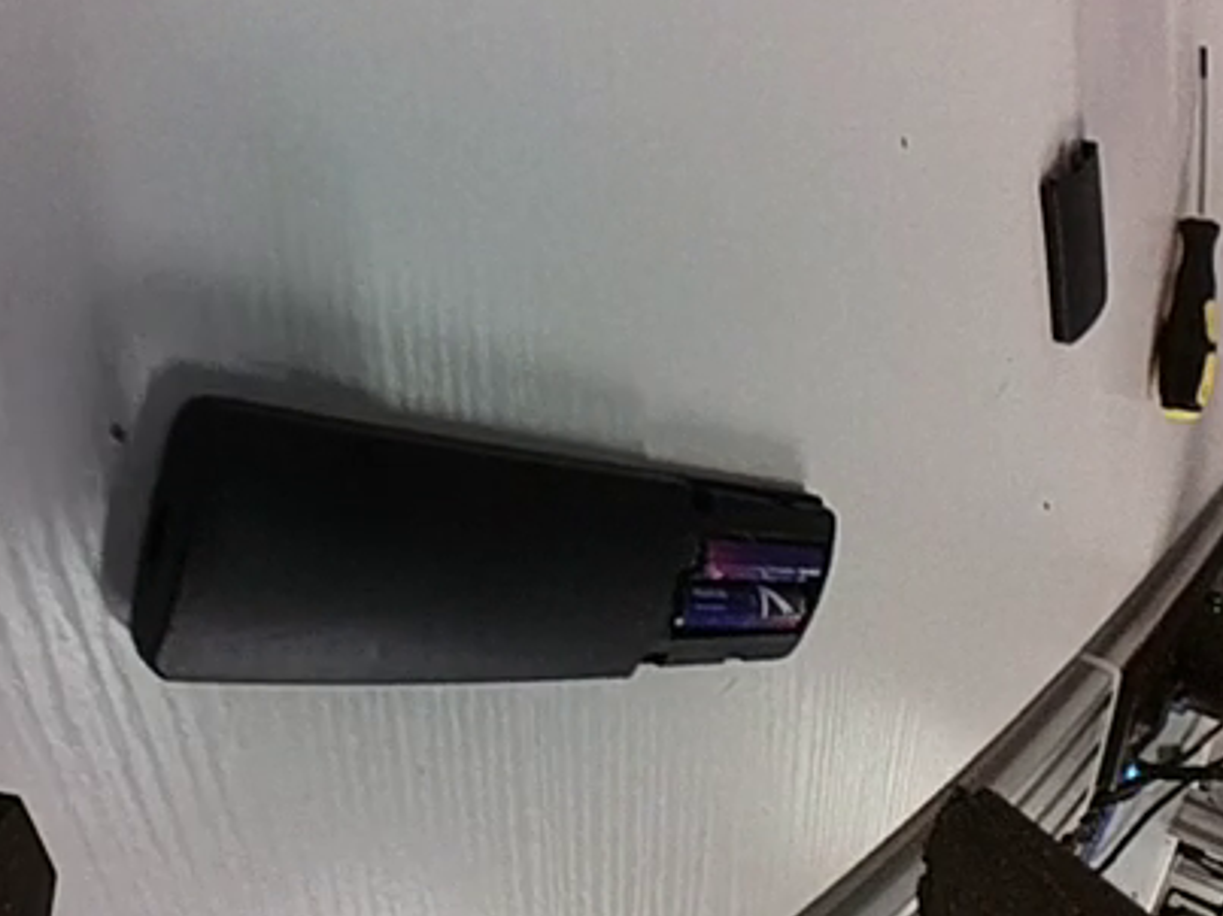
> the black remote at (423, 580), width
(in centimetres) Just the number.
4.0
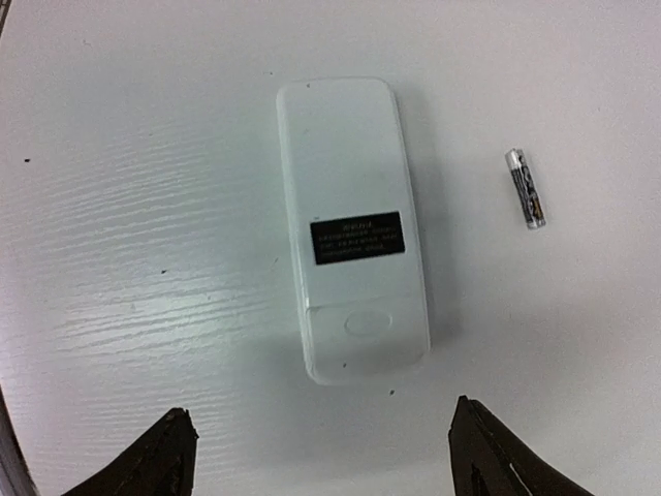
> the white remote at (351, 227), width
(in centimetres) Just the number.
5.2
